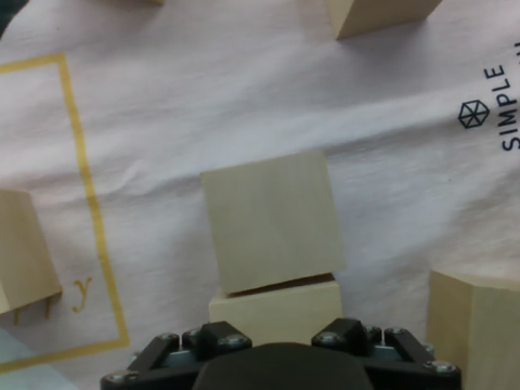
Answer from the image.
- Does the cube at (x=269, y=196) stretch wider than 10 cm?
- Nope.
